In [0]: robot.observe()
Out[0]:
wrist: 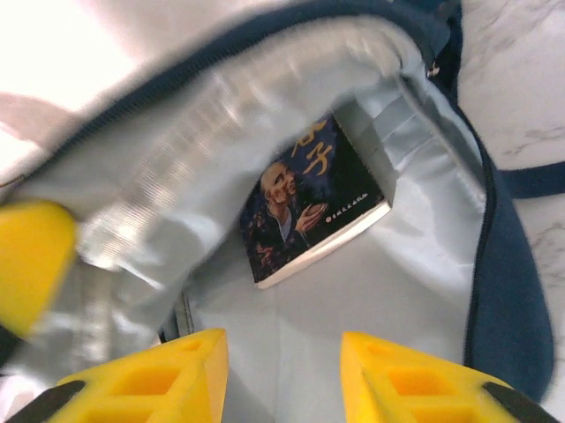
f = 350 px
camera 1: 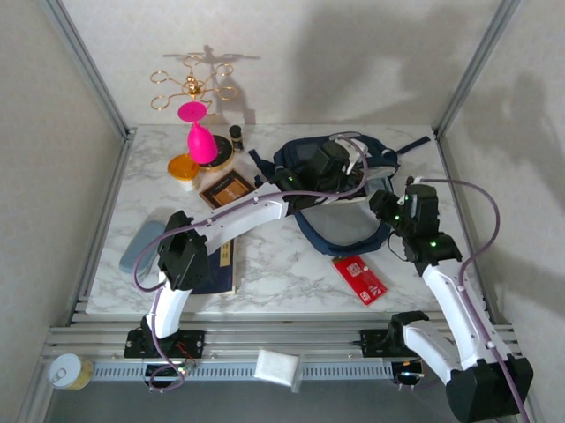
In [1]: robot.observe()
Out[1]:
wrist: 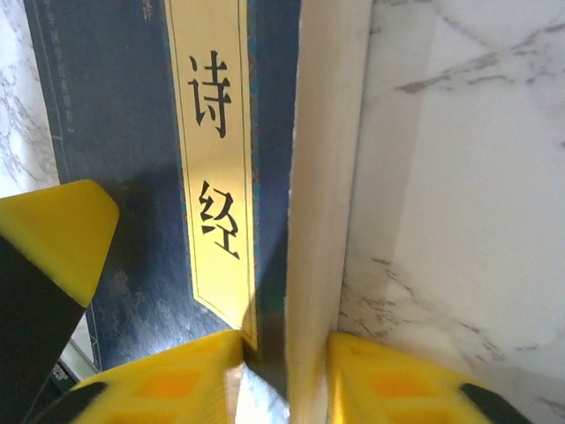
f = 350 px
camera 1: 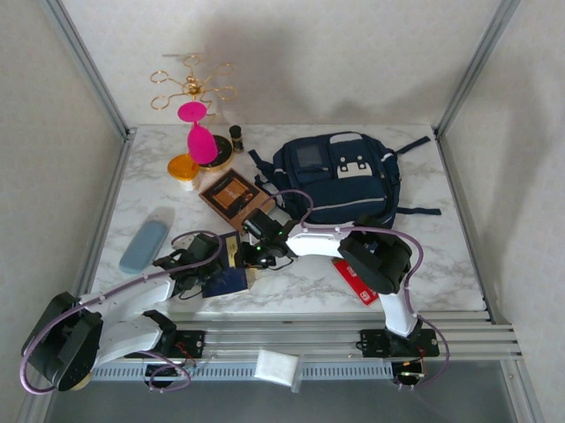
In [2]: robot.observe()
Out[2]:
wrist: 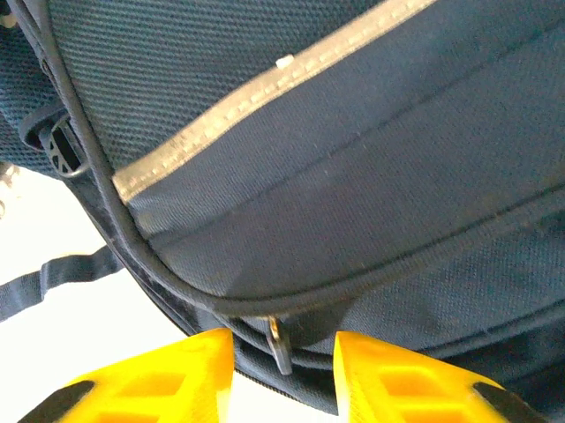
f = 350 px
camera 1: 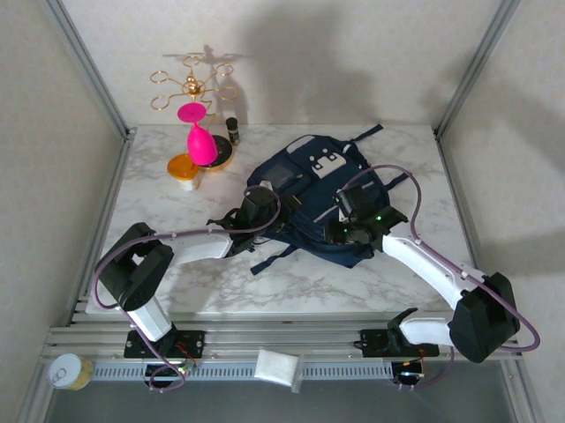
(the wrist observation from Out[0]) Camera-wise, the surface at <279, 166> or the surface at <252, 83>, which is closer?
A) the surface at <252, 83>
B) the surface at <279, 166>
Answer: A)
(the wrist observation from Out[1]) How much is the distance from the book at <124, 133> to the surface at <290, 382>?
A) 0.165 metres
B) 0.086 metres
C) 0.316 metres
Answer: B)
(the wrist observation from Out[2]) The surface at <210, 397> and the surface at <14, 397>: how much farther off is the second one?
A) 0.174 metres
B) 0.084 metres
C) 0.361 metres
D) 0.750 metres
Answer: A)
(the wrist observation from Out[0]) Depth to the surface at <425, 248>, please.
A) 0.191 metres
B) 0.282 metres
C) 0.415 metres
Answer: B)
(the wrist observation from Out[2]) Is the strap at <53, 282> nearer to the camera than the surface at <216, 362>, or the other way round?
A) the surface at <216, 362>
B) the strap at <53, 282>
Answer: A)
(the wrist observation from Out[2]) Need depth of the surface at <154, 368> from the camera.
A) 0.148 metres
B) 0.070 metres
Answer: B)
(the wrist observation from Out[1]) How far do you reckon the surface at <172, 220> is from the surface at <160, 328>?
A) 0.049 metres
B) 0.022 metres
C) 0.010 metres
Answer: A)
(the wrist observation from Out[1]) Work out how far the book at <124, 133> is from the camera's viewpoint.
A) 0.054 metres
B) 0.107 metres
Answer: B)
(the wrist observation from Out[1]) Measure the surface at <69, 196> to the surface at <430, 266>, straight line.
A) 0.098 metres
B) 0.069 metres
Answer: A)
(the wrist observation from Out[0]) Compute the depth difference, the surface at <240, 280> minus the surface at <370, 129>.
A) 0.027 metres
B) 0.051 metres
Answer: B)
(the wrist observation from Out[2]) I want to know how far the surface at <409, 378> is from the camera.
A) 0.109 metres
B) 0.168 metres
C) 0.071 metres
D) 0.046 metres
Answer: C)
